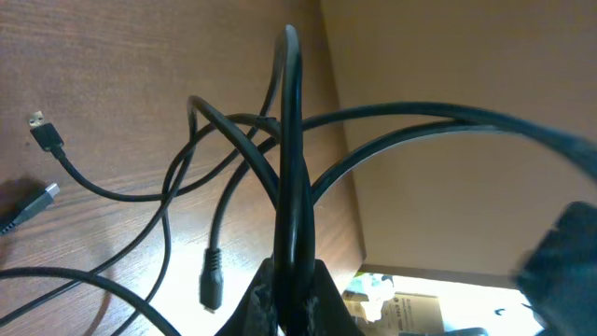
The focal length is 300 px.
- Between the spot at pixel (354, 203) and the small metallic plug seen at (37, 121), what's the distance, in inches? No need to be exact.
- 29 inches
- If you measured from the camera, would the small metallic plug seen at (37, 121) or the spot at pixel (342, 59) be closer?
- the small metallic plug seen at (37, 121)
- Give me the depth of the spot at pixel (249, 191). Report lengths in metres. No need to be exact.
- 0.50 metres
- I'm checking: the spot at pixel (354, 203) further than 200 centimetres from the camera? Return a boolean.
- false
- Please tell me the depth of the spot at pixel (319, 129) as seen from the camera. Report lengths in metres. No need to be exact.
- 0.74 metres
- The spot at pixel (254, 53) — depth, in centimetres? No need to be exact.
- 55 centimetres
